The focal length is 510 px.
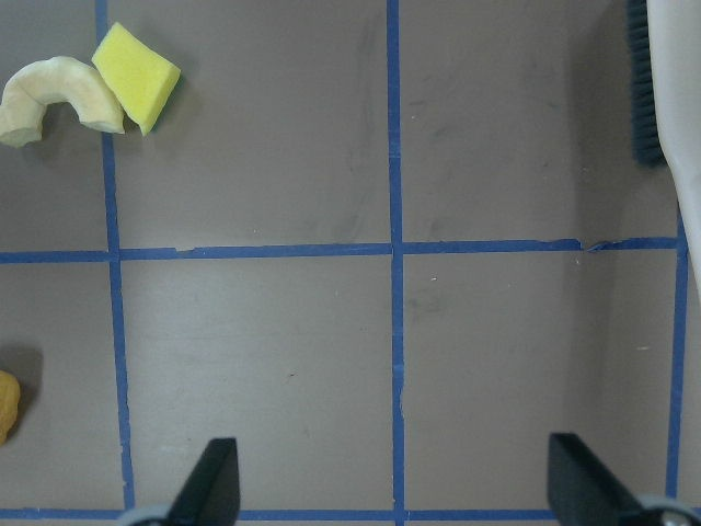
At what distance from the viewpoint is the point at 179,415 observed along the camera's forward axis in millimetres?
452

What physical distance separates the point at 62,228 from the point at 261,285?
18.0 cm

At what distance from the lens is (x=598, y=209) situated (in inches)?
16.52

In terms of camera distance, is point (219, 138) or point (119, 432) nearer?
point (219, 138)

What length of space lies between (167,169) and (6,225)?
0.153 metres

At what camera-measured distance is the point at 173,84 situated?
1.358 ft

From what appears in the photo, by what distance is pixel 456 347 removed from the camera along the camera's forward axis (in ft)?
1.430

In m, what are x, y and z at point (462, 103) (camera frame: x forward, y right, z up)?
(0.416, 0.087, 0.128)

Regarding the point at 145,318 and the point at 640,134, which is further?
the point at 145,318

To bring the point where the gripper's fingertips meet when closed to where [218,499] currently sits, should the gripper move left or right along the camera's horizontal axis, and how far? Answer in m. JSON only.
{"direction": "left", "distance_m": 0.045}

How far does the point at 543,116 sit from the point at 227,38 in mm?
269

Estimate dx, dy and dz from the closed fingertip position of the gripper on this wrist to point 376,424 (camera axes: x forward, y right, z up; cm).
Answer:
(28.6, 0.6, -8.5)

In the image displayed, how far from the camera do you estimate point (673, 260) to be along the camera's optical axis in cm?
42.1

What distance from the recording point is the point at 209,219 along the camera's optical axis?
43.4cm

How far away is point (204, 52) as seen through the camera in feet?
1.382

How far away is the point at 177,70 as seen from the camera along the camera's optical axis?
0.410 meters

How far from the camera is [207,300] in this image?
17.34 inches

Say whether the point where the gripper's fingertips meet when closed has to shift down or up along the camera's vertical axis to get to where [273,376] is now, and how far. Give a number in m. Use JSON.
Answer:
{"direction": "down", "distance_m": 0.043}

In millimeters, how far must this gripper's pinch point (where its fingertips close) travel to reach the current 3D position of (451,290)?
282

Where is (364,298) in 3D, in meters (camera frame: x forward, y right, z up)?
(0.435, 0.006, -0.033)

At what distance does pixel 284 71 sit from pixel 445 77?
5.22 inches

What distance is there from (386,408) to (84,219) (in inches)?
12.16

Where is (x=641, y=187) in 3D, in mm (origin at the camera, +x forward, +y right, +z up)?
(416, 234, 59)

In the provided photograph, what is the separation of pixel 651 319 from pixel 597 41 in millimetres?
234
